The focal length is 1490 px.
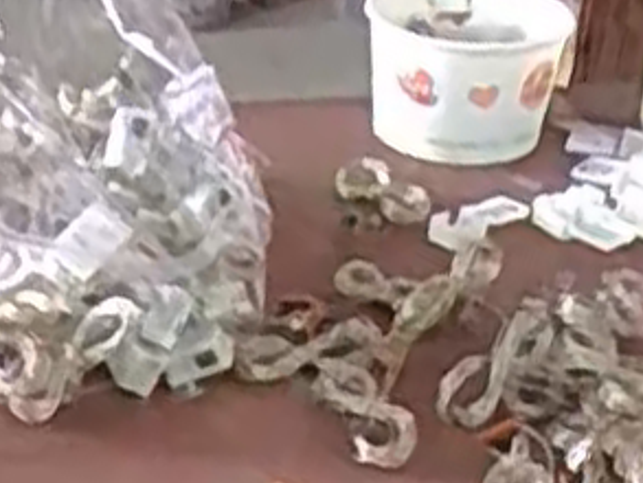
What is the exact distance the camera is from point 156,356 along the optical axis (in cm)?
58.5

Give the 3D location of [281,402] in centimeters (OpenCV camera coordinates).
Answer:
(-1.5, 6.3, 58.5)

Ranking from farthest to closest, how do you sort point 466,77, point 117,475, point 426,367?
point 466,77 > point 426,367 > point 117,475

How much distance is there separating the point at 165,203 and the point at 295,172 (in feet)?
0.640

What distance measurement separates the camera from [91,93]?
2.301 feet

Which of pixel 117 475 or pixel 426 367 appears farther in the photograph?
pixel 426 367

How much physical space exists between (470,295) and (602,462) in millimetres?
130

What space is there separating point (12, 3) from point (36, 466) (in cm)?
26.2

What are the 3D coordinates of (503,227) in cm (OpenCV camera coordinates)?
(9.0, -0.7, 73.5)

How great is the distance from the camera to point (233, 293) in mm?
599

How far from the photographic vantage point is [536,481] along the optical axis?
1.756 ft

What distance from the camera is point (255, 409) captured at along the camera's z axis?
1.914ft

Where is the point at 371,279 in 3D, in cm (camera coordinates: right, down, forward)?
(2.3, 1.7, 66.8)

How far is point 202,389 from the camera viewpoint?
0.592m

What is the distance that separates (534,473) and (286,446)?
3.70 inches

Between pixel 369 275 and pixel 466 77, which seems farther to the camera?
pixel 466 77

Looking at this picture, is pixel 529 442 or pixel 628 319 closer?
pixel 529 442

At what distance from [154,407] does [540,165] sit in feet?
1.019

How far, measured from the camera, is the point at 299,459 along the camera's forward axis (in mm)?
557

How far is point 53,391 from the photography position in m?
0.560

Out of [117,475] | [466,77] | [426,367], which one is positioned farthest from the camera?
[466,77]

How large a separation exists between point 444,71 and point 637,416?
0.283 meters

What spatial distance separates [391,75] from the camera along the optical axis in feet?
2.651
